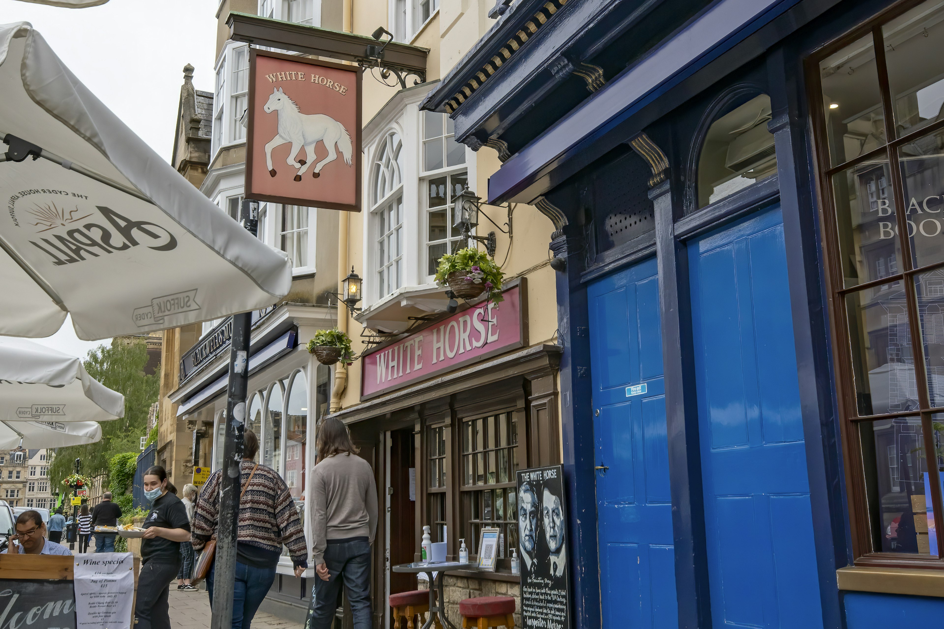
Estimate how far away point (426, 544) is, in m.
7.855
